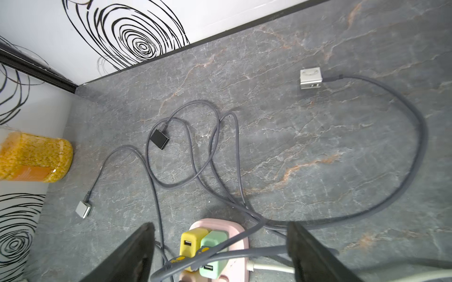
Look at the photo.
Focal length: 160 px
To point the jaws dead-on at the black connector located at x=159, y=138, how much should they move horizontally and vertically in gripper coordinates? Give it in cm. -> left 14.5 cm; down 7.0 cm
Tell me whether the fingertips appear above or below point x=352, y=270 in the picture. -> above
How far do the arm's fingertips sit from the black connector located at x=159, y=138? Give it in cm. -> 30.8 cm
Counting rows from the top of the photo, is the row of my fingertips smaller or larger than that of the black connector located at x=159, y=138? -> larger
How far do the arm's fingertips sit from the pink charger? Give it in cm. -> 17.6 cm
